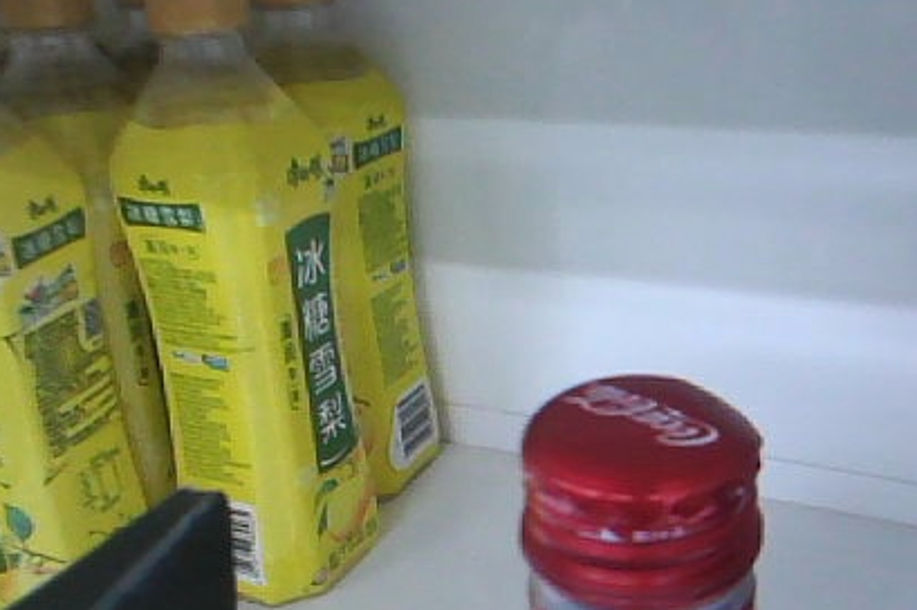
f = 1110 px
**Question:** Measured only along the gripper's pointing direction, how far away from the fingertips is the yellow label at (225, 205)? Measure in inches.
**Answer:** about 8.8 inches

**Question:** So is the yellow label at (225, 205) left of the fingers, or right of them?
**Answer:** left

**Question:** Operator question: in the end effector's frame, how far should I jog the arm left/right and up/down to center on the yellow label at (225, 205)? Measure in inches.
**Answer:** 4.3 inches to the left; 0.9 inches down

